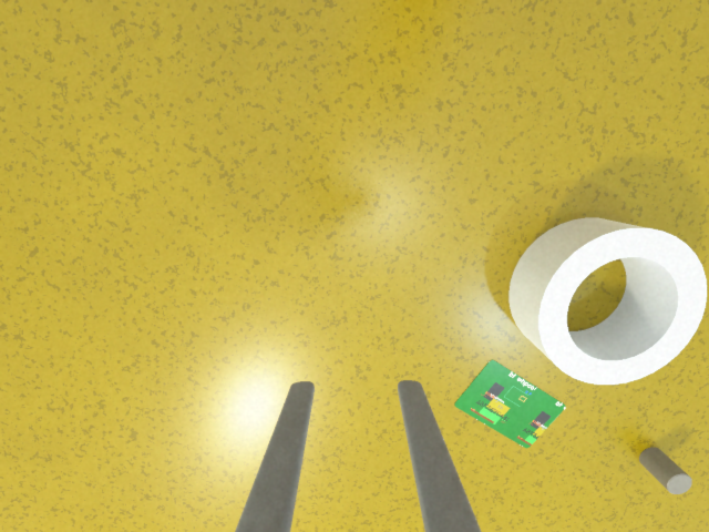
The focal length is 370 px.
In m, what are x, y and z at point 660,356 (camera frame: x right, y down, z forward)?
(0.217, 0.064, 0.261)

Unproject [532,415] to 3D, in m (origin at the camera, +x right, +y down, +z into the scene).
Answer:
(0.158, 0.132, 0.328)

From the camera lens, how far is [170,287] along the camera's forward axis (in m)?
0.29

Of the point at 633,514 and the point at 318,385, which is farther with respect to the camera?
the point at 633,514

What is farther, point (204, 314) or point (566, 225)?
point (204, 314)

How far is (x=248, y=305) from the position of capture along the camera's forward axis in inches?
11.63

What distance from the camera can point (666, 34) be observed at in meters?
0.25

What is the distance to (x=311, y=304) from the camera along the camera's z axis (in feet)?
0.97

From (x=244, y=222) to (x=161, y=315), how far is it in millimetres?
104

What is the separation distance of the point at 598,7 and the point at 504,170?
0.384 feet

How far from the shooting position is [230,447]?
0.33 meters

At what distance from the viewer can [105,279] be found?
287 millimetres

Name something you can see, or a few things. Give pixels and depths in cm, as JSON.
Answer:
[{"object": "card", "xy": [510, 403], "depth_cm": 32.4}, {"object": "cylinder", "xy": [665, 470], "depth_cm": 31.8}]

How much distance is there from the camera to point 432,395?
0.32 meters

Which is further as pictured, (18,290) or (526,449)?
(526,449)

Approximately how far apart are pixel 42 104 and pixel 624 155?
41.4 cm

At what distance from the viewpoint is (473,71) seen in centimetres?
25.4

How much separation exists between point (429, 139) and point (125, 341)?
28.7 centimetres
